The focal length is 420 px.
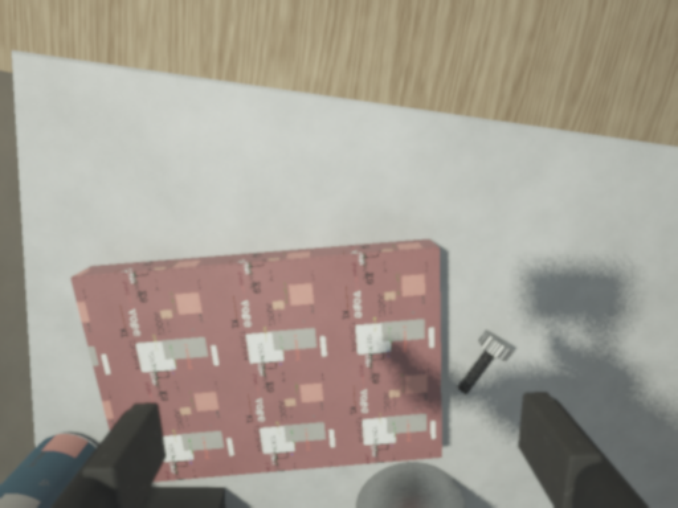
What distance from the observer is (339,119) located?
273 millimetres

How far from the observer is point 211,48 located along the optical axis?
37.60 inches

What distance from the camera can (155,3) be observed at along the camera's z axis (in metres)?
0.928

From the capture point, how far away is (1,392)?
2.530 ft

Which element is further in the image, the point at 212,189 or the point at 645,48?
the point at 645,48

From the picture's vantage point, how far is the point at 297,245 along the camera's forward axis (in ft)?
0.963

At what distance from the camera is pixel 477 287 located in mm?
306

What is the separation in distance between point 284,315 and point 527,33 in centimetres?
99.3

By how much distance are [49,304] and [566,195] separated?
368 millimetres

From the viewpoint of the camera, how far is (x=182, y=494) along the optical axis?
1.100 feet

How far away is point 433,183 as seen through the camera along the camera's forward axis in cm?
28.5

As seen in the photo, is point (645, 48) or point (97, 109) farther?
point (645, 48)

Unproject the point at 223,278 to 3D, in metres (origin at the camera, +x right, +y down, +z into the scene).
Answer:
(-0.074, 0.016, 0.271)

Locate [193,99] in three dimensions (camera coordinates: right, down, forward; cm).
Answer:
(-9.1, -9.7, 26.7)

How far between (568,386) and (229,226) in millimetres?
284

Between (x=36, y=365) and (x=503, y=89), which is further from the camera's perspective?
(x=503, y=89)

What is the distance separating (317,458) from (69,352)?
0.645 ft
